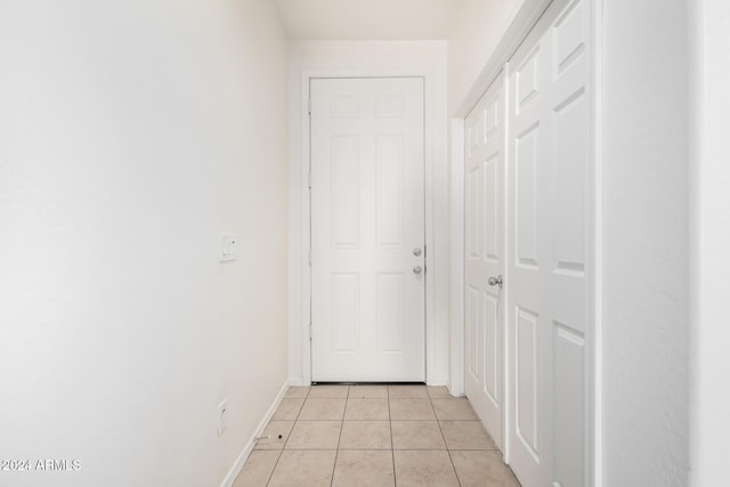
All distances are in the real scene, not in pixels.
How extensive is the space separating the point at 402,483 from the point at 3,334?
1506mm

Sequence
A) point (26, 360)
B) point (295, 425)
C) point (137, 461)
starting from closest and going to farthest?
point (26, 360), point (137, 461), point (295, 425)

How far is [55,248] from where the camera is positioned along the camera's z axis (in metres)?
0.70

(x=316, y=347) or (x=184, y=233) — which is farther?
(x=316, y=347)

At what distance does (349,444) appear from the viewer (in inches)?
72.4

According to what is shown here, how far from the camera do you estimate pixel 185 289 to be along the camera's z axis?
1193mm

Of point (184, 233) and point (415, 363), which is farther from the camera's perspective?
point (415, 363)

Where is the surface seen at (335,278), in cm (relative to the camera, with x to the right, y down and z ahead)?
(-22, 27, 268)

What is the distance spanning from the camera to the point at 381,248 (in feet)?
8.73

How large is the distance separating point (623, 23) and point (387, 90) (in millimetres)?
2014

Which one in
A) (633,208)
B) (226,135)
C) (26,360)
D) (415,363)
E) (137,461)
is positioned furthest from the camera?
(415,363)

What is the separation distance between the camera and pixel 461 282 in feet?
7.83

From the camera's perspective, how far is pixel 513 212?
1.56 m

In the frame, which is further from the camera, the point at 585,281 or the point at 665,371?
the point at 585,281

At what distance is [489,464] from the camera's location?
5.44ft

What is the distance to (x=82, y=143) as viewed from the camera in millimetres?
771

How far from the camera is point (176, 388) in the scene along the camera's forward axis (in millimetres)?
1127

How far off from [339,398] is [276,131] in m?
1.85

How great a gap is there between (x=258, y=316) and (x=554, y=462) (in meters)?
1.49

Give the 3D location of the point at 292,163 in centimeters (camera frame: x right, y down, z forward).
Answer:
(-55, -60, 267)

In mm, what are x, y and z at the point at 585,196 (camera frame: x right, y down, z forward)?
(609, -129, 974)

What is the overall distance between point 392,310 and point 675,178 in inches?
83.3

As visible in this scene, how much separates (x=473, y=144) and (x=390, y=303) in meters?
1.26
